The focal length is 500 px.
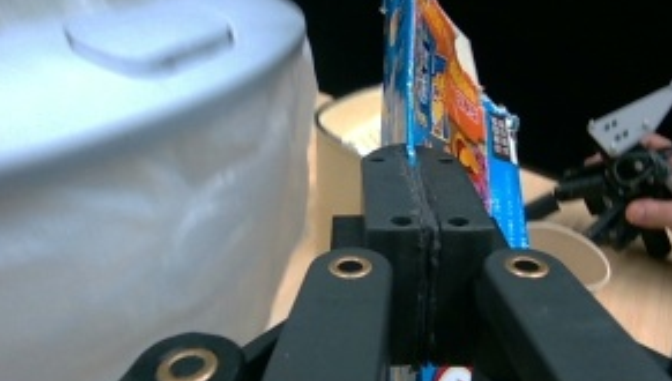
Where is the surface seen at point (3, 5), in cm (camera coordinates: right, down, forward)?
(-14.6, -8.2, 23.4)

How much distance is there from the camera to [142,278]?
0.372ft

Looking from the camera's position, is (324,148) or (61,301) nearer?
(61,301)

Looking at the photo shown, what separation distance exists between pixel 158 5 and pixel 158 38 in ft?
0.069

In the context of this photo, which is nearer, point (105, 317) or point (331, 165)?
point (105, 317)

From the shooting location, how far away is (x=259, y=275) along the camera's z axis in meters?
0.160

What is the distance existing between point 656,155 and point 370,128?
0.253m

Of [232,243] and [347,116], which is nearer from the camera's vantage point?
[232,243]

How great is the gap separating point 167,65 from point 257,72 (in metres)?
0.023

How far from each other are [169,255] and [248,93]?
0.042 metres

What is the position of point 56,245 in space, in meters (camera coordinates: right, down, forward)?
(-0.051, 0.010, 0.095)

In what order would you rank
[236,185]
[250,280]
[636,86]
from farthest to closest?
[636,86] > [250,280] > [236,185]

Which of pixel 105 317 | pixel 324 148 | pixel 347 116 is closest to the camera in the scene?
pixel 105 317

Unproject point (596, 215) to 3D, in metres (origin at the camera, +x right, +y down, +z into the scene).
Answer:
(0.266, 0.026, 0.491)

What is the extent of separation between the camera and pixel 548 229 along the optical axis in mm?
371

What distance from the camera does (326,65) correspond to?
131.9 cm

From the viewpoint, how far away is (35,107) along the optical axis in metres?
0.088

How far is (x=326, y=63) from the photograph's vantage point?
4.319ft

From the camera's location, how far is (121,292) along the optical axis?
0.361 feet

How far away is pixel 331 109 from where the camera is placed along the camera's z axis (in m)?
0.396

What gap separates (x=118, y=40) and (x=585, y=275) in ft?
1.124

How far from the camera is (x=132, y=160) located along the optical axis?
0.101 metres
